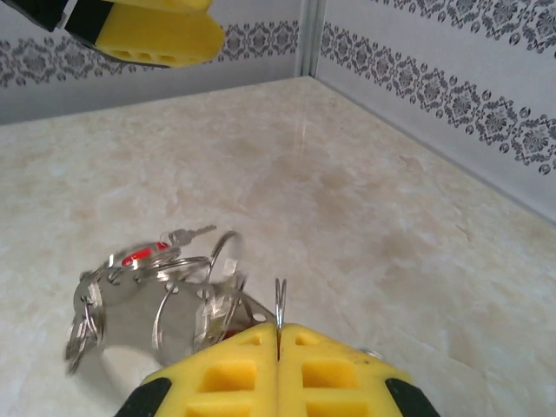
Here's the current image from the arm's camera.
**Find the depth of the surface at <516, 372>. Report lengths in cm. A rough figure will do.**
about 29 centimeters

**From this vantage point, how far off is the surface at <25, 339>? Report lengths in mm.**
about 282 millimeters

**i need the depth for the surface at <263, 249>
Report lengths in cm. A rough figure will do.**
about 38 centimeters

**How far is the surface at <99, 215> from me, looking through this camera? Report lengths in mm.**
about 399 millimeters

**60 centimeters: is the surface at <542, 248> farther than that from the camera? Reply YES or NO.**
NO

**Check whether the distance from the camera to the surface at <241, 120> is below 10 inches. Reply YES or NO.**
NO

